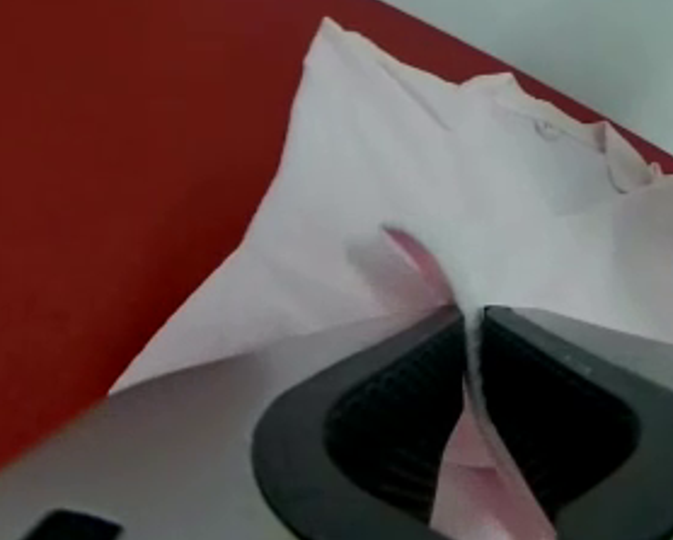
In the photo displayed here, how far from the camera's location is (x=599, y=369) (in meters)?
0.068

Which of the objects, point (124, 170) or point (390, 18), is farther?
point (390, 18)

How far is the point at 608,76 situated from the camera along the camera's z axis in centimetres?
35.7

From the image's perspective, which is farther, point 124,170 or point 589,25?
point 589,25

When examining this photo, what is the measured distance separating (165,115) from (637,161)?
446mm

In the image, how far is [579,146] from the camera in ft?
1.009

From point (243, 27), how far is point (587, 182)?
31.9 cm

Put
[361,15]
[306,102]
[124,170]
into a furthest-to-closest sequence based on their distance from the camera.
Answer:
[361,15] → [306,102] → [124,170]

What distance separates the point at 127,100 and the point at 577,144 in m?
0.384

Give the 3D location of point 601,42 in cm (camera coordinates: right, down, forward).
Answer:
(33.3, -27.7, 31.9)

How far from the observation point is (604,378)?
0.065 m

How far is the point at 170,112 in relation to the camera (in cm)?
17.6

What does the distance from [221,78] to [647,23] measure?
0.508m

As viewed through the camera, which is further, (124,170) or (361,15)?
(361,15)

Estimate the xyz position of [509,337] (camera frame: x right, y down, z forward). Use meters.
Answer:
(0.044, 0.020, 0.094)

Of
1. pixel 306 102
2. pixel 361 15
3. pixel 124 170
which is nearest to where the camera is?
pixel 124 170

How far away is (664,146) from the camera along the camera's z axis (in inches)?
16.90

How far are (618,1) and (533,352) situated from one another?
476 millimetres

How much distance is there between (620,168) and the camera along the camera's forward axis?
300mm

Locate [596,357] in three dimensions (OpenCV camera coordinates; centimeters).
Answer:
(5.5, 2.4, 7.1)

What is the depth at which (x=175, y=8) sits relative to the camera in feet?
0.702

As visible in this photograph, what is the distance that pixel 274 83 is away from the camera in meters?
0.210

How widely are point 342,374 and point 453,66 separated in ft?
1.115
